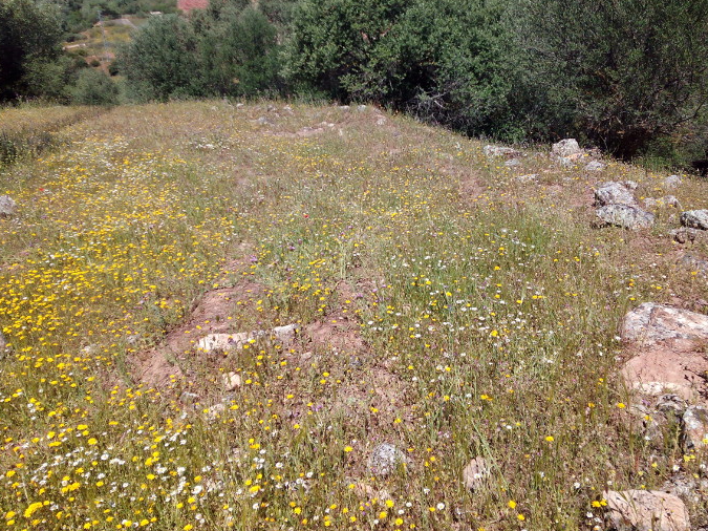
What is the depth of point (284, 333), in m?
5.434
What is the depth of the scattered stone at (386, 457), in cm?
374.6
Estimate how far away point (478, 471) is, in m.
3.578
